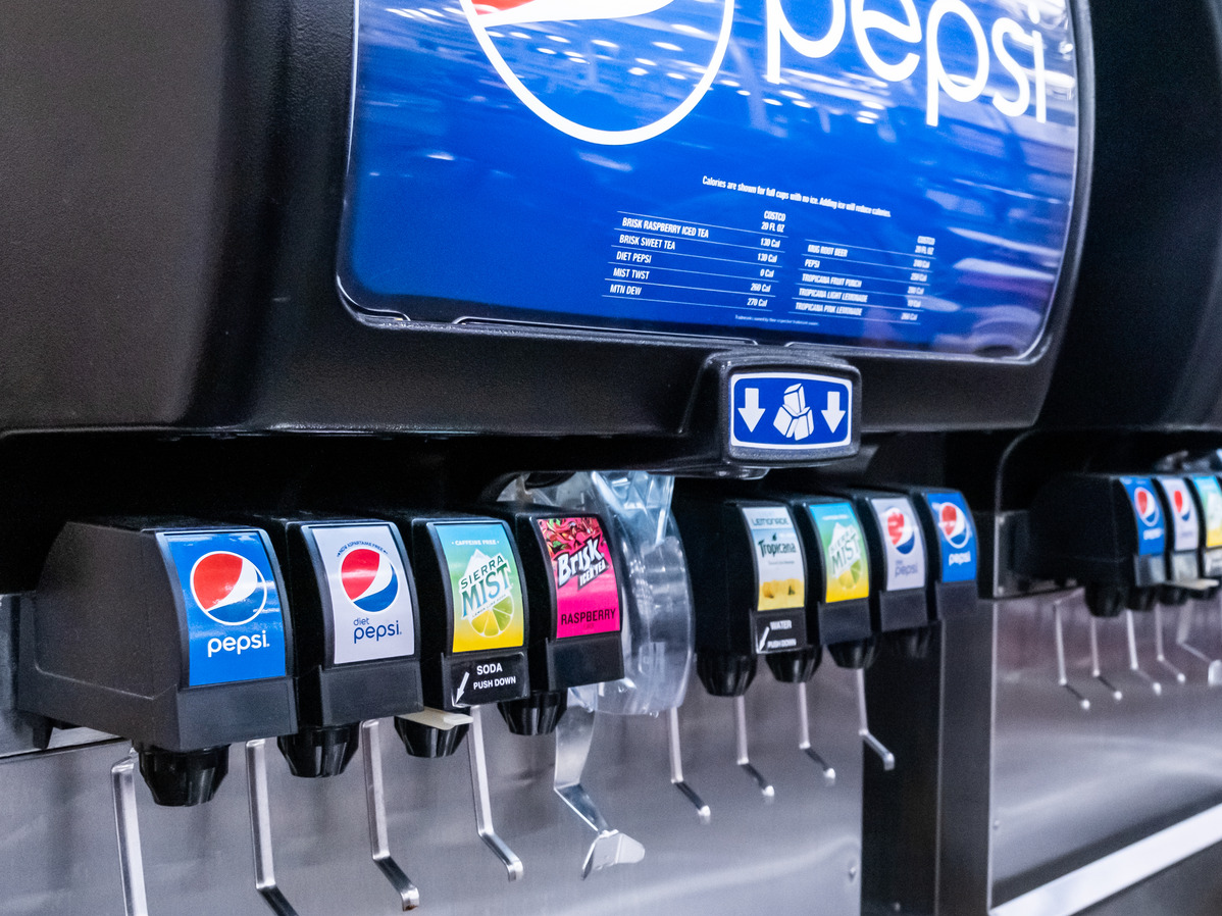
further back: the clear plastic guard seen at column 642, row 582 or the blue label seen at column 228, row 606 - the clear plastic guard
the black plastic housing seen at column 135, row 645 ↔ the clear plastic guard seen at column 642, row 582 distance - 37.5cm
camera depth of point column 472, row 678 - 120.5cm
